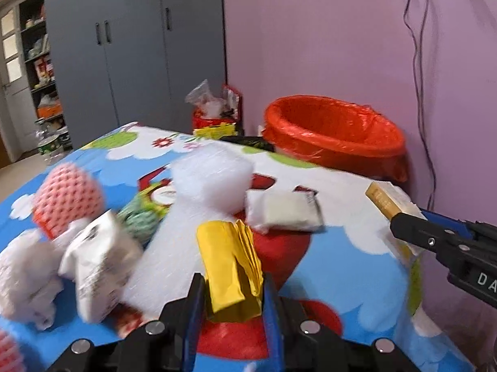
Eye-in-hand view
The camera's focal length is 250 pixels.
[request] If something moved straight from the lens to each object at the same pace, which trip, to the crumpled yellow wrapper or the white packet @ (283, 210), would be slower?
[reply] the white packet
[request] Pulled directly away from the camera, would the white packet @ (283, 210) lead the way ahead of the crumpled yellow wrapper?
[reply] yes
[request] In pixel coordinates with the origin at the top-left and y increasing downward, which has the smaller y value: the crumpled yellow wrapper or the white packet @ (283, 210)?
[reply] the white packet
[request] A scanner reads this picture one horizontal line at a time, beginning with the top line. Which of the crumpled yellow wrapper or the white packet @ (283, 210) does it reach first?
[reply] the white packet
